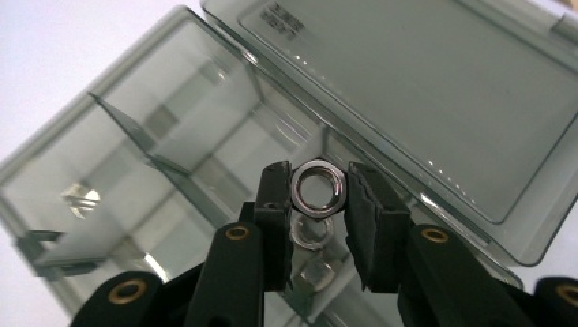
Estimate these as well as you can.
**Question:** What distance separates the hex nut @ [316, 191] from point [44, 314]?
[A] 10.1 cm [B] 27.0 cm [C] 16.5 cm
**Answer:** C

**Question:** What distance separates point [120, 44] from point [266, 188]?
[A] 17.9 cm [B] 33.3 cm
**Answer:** A

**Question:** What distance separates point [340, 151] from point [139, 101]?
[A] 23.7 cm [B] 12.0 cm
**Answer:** B

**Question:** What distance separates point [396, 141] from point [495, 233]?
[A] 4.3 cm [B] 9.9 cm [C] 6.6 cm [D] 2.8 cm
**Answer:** C

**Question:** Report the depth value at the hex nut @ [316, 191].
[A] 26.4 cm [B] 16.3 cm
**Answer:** B

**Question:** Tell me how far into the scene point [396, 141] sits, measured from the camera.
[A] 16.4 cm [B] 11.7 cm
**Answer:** A

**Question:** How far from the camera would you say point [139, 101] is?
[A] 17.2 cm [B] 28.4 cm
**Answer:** A

